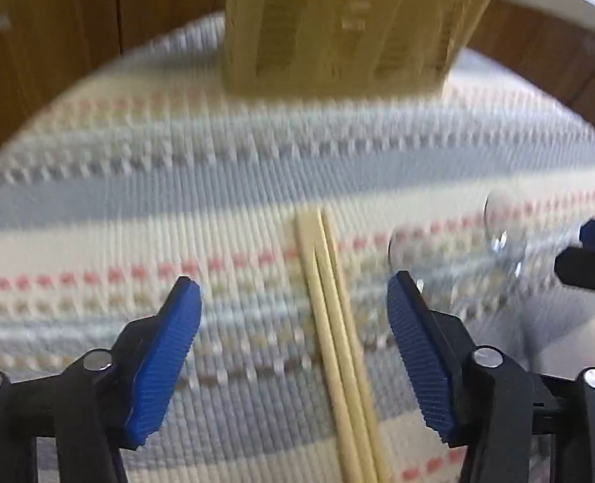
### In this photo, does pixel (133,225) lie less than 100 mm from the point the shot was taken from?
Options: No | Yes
No

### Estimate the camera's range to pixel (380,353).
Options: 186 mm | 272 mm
186 mm

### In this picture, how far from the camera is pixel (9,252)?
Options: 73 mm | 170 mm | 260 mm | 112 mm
170 mm

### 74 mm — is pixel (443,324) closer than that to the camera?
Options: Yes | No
No

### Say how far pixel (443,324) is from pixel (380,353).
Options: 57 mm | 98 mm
98 mm

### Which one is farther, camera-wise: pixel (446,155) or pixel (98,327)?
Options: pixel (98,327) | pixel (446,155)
pixel (446,155)

